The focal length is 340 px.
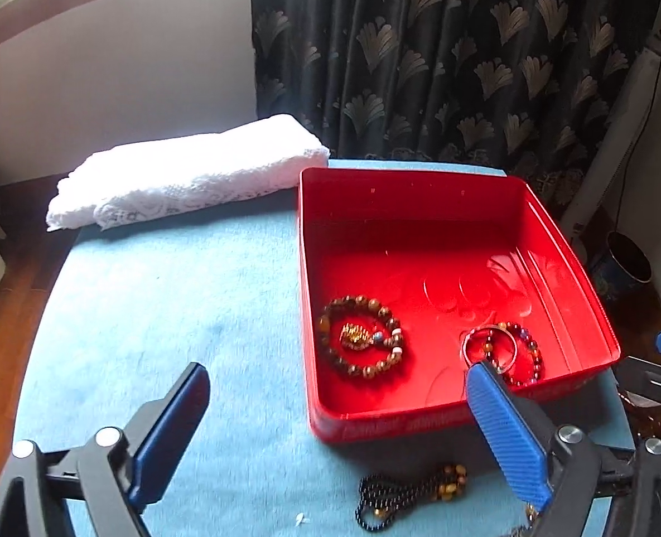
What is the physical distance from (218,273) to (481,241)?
279mm

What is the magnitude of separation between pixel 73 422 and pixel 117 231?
0.708 feet

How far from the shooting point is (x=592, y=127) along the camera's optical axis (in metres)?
0.842

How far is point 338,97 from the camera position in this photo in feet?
2.592

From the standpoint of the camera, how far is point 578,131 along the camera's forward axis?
34.03 inches

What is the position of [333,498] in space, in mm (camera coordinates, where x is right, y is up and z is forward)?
(1, -153, 191)

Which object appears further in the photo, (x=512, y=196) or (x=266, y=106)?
(x=266, y=106)

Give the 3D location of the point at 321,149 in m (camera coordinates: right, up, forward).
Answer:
(-0.011, 0.132, 0.362)

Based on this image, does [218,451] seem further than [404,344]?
No

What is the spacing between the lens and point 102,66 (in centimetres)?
70.5

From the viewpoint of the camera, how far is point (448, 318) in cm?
29.0

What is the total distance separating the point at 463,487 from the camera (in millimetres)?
195

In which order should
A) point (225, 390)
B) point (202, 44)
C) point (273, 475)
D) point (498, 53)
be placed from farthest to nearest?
point (498, 53) > point (202, 44) > point (225, 390) > point (273, 475)

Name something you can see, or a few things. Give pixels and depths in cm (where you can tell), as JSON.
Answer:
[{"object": "folded white towel", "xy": [182, 175], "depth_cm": 33.6}, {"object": "blue cloth", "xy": [160, 313], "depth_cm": 27.2}, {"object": "brown bead bracelet", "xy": [359, 335]}, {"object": "red tin", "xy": [455, 202], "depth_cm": 35.3}, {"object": "black bead string", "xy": [393, 496]}, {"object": "silver ring", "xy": [489, 347]}]

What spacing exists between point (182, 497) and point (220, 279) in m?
0.189

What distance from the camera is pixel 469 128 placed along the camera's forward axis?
38.30 inches

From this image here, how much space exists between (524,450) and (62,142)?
4.512 feet

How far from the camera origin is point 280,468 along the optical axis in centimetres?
20.3
